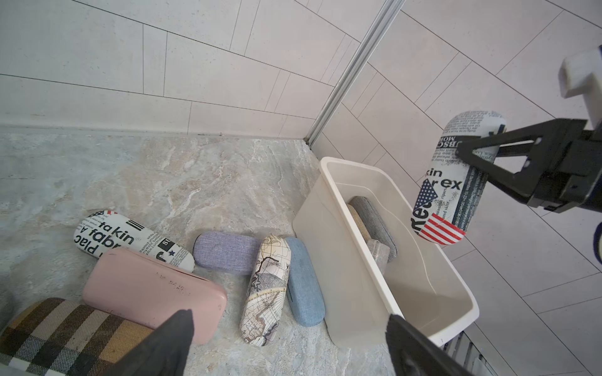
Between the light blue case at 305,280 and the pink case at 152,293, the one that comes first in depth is the pink case.
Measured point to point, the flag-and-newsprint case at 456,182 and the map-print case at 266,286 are 303 millimetres apart.
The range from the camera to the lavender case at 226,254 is 360 millimetres.
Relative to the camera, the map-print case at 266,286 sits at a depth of 341 millimetres.
